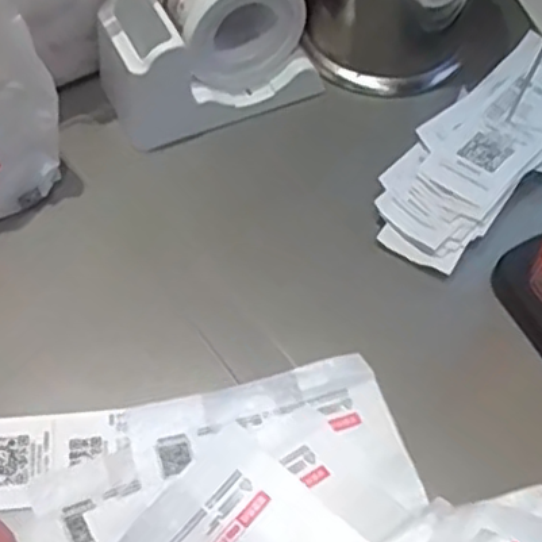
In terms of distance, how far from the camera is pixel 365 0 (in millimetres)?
603

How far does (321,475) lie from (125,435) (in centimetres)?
11.4

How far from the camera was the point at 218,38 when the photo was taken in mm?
577

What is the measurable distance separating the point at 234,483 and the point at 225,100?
29.5 cm

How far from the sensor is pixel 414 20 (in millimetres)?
597

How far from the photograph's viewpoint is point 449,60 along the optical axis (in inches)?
25.99

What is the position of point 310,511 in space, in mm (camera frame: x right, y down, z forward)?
(20, 122, 416)

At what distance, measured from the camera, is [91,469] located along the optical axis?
17.84 inches

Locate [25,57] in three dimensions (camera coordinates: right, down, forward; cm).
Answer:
(-14.7, -12.8, 48.9)

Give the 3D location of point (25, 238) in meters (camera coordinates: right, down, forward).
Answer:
(-0.169, -0.022, 0.558)

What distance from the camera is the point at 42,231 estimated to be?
562mm

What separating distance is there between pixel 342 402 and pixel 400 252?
12.0cm

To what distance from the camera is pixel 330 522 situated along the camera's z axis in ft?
1.36

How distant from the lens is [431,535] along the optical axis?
0.41 meters

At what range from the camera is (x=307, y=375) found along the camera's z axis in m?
0.49

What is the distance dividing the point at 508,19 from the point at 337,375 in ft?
1.22
